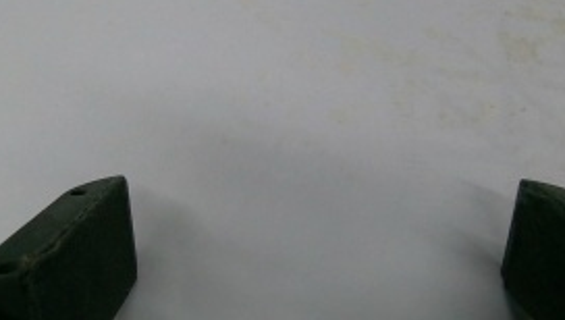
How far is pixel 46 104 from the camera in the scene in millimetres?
121

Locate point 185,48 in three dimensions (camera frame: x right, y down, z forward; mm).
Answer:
(-28, -32, 132)

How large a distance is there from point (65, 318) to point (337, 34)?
105 mm

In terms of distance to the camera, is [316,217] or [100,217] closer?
[100,217]

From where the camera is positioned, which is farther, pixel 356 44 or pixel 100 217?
pixel 356 44

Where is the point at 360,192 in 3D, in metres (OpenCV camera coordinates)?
(0.019, 0.008, 0.110)

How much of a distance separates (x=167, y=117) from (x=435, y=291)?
0.258 feet

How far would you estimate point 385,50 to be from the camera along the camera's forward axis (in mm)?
132

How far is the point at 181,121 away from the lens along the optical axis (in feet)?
0.391

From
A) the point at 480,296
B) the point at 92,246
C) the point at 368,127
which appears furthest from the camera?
the point at 368,127

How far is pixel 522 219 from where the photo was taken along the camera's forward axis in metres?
0.084

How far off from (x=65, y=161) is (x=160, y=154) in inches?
0.94

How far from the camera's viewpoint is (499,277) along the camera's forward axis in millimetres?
99

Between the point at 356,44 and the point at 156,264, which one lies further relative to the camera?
the point at 356,44

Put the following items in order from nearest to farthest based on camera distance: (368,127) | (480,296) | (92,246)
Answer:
(92,246) < (480,296) < (368,127)

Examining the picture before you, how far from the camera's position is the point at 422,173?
0.112 meters

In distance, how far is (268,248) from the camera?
10.2cm

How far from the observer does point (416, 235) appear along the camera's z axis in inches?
4.10

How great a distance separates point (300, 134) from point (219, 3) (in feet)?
0.174

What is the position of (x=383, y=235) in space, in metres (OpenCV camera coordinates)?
(0.023, 0.018, 0.104)

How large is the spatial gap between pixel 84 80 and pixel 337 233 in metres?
0.081

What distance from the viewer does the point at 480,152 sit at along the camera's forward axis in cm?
11.6

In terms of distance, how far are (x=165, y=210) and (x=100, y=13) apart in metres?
0.070
